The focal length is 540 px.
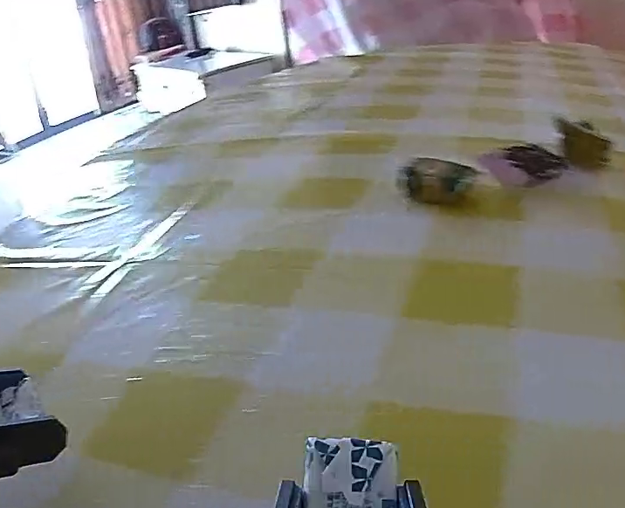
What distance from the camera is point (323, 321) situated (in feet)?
0.84

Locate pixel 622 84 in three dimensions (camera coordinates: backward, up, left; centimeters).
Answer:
(-65.4, 26.6, -43.0)

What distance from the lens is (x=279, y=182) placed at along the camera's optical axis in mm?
420

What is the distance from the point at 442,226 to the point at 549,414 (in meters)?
0.16

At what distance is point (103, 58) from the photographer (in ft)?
15.85

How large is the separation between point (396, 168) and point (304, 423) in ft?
0.87

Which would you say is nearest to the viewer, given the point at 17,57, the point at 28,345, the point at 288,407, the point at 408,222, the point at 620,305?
the point at 288,407

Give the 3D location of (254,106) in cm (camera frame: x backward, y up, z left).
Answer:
(-67.8, 19.4, 7.5)

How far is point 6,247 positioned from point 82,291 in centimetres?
16.2

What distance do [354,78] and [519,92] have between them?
0.24 m

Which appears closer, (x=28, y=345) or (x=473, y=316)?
(x=473, y=316)

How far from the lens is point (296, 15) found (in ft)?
4.28

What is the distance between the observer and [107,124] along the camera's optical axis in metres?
4.60

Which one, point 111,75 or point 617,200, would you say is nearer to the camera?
point 617,200

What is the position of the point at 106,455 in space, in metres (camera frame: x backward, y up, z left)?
(-0.200, -0.079, 0.087)

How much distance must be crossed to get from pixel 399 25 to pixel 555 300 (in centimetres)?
116.2

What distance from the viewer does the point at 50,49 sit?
178.91 inches

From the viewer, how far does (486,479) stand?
16.4 cm

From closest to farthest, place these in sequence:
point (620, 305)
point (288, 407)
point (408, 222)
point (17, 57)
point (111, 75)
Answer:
point (288, 407) → point (620, 305) → point (408, 222) → point (17, 57) → point (111, 75)

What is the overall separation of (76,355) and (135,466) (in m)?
0.10

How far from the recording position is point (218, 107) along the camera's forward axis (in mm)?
704

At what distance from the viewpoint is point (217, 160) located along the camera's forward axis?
498 mm

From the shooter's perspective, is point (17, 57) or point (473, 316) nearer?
point (473, 316)
